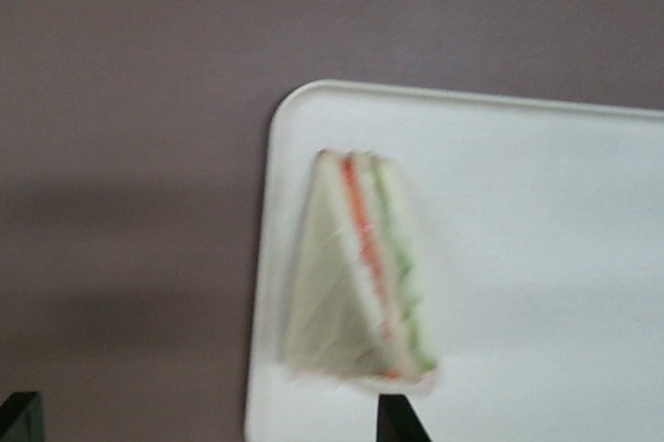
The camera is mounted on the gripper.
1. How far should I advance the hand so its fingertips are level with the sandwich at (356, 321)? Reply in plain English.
I'd say 183mm.
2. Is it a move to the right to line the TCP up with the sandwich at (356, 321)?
Yes.
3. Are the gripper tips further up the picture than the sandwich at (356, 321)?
No.
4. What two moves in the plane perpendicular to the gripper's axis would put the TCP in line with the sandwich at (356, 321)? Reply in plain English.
Move 74mm right and 42mm down.
